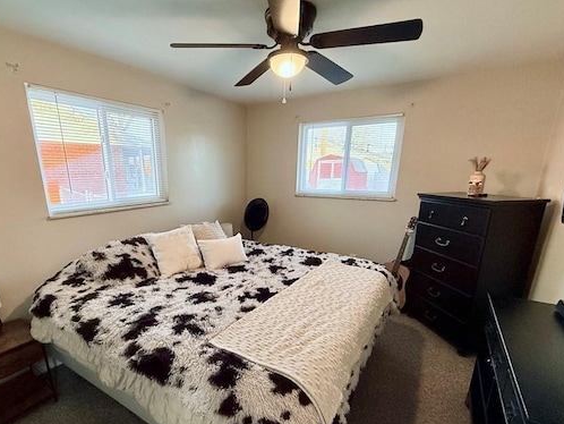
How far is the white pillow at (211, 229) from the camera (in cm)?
282.2
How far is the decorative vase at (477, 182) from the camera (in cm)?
238.1
